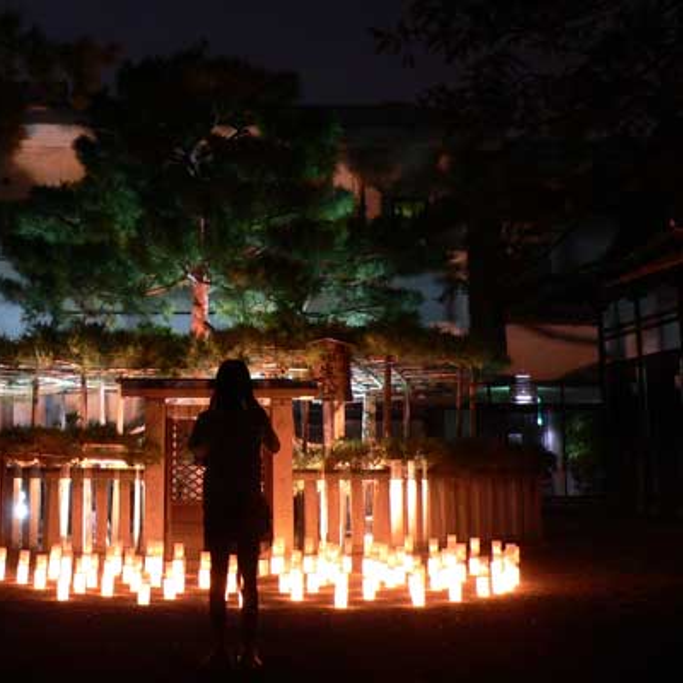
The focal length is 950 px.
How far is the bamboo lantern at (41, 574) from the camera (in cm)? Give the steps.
Edge pixels: (41, 553), (39, 590)
Physical span ~ 34.8 cm
Span in pixels = sqrt((41 - 39)**2 + (590 - 553)**2) = 37 px
Depth = focal length * physical span / span in pixels = 950 * 34.8 / 37 = 893.5 cm
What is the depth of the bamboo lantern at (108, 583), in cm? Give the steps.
Edge pixels: (107, 569), (106, 597)
Physical span ~ 25.2 cm
Span in pixels = sqrt((107 - 106)**2 + (597 - 569)**2) = 28 px
Depth = focal length * physical span / span in pixels = 950 * 25.2 / 28 = 855.0 cm
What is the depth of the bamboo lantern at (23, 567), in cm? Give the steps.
Edge pixels: (24, 549), (21, 585)
Physical span ~ 34.9 cm
Span in pixels = sqrt((24 - 21)**2 + (585 - 549)**2) = 36 px
Depth = focal length * physical span / span in pixels = 950 * 34.9 / 36 = 921.0 cm
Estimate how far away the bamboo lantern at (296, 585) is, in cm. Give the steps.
Edge pixels: (297, 568), (297, 601)
Physical span ~ 28.5 cm
Span in pixels = 601 - 568 = 33 px
Depth = focal length * physical span / span in pixels = 950 * 28.5 / 33 = 820.5 cm
